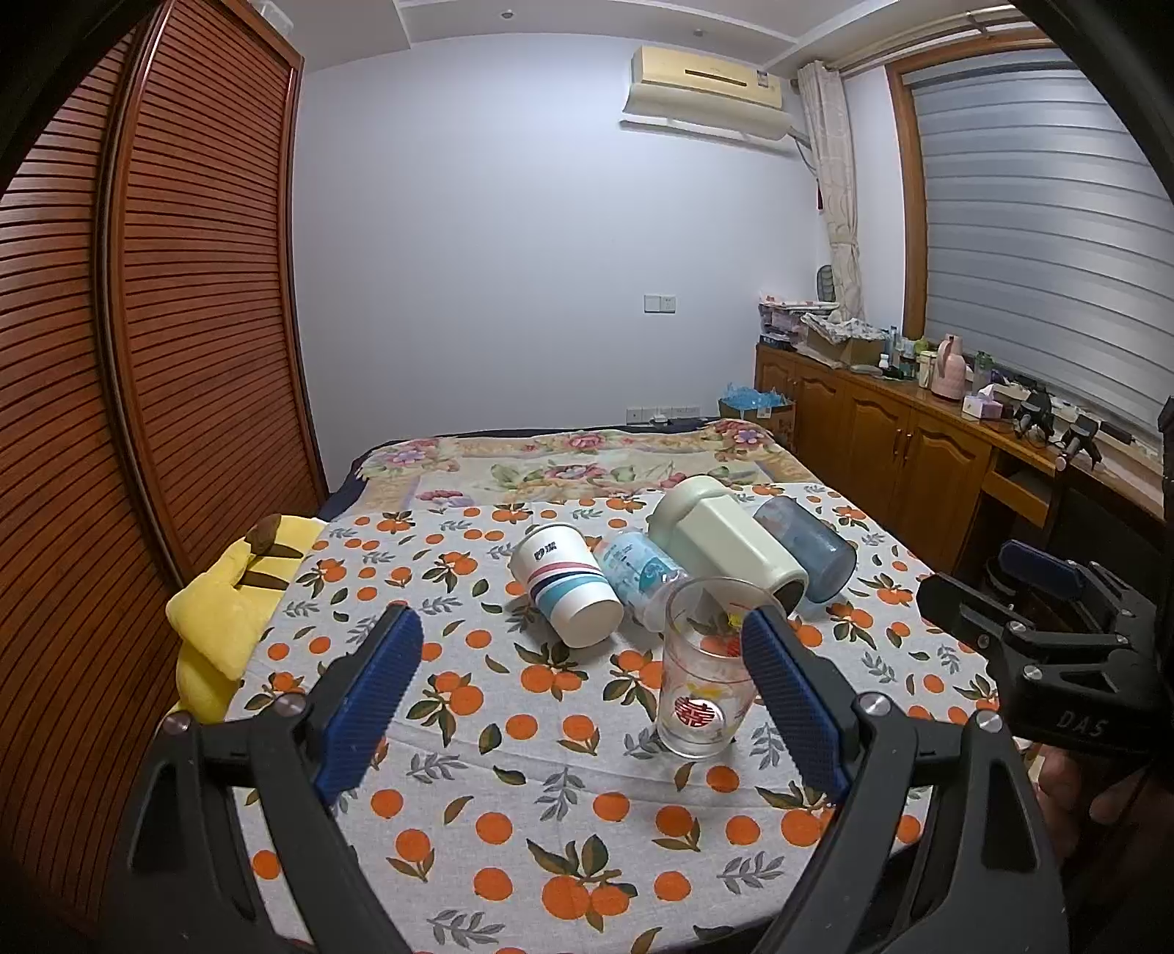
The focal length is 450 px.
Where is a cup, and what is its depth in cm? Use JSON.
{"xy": [552, 561], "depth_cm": 34.2}
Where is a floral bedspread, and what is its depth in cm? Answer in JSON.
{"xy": [458, 472], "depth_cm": 127.3}
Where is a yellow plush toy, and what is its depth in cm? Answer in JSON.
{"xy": [221, 610], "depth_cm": 41.6}
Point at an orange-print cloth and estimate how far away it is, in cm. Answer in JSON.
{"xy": [519, 809], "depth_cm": 20.9}
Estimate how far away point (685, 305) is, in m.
2.22
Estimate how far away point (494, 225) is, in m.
1.89
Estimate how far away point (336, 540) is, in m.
0.46
